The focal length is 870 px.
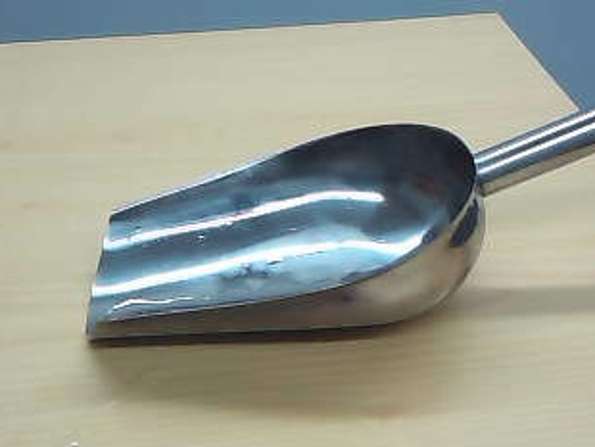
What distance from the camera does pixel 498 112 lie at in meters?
0.536

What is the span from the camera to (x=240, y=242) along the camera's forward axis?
1.252ft

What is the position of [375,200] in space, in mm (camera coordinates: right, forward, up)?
(34, 382, 10)

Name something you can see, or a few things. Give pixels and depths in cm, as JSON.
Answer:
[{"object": "steel scoop", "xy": [292, 235], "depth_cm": 38.2}]

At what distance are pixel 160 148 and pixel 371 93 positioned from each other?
14.8 cm

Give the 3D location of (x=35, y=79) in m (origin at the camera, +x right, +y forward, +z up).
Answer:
(-0.180, 0.616, 0.098)

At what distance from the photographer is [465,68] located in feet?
1.982

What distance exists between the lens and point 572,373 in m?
0.320

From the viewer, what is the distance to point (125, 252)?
381mm

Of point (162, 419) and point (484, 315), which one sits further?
point (484, 315)

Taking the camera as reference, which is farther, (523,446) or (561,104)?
(561,104)

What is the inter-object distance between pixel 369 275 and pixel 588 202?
17.4cm

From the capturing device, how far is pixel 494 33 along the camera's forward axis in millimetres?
662

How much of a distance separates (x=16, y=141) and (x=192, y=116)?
106 mm

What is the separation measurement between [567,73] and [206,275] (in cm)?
172.2

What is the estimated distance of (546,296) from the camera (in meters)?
0.365

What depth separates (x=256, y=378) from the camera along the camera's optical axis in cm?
32.7

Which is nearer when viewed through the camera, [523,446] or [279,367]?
[523,446]
